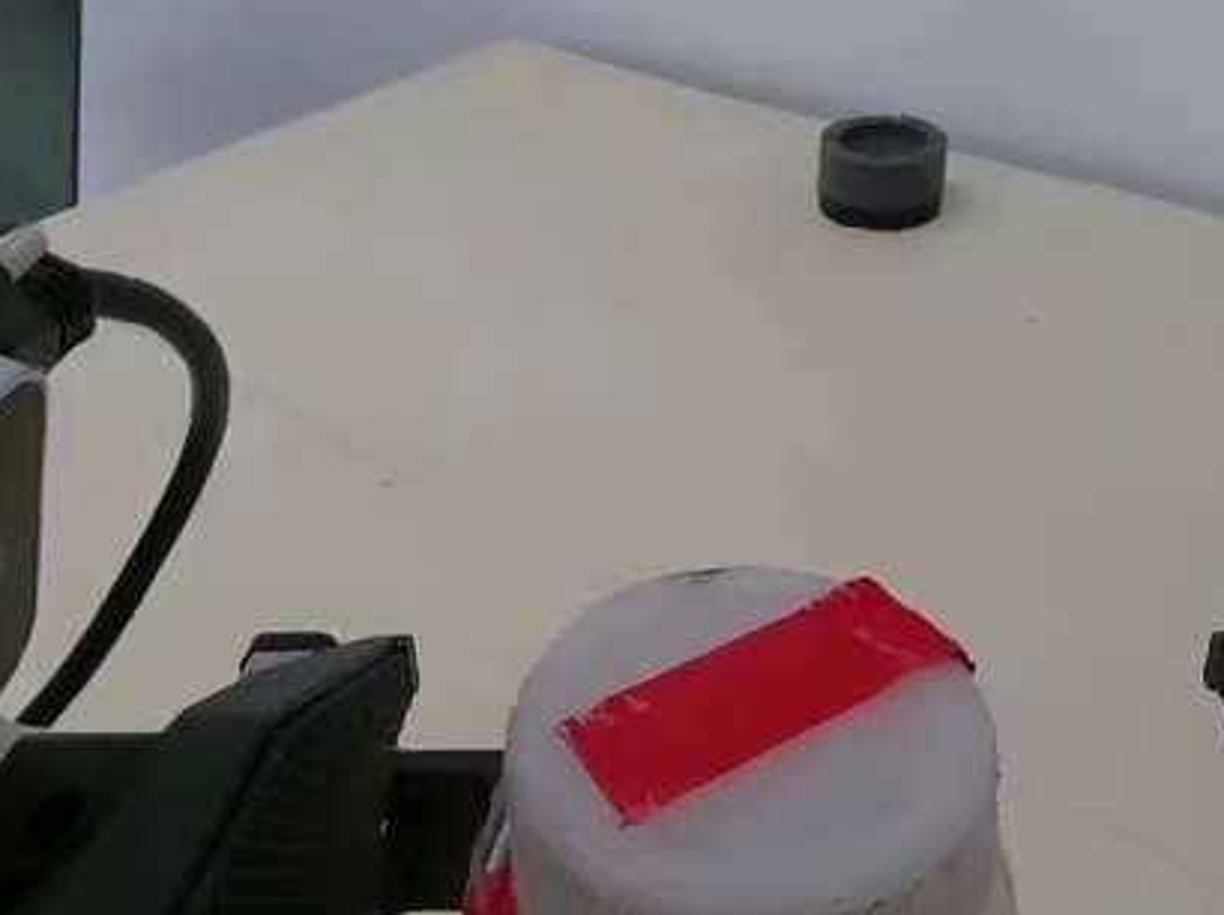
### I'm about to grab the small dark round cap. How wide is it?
~5.9 centimetres

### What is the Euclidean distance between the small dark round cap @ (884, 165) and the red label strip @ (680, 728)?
~51.8 centimetres

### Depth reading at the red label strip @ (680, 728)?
~9.3 centimetres

